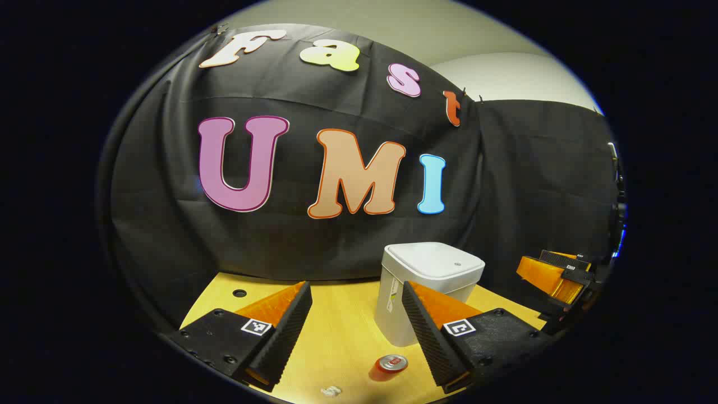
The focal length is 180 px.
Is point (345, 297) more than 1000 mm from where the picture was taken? no
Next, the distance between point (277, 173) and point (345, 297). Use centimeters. about 51.9 cm
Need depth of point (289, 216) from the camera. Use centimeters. about 50.2 cm
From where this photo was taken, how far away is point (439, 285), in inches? about 9.8 in
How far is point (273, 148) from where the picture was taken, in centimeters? about 41.6 cm
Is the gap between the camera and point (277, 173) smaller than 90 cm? yes
